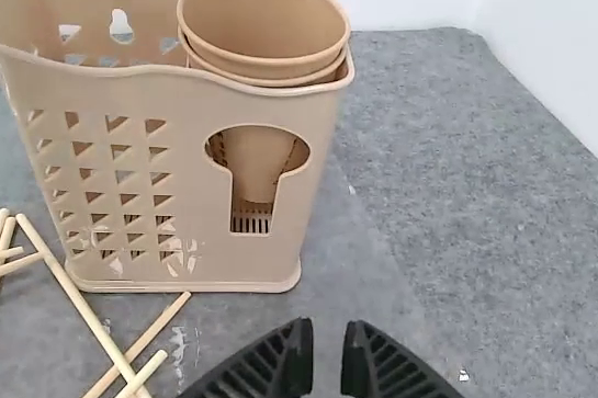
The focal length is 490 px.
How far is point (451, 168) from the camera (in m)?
0.467
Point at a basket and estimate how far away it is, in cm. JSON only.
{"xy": [157, 195], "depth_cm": 25.9}
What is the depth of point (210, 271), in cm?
31.2
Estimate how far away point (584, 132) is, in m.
0.565
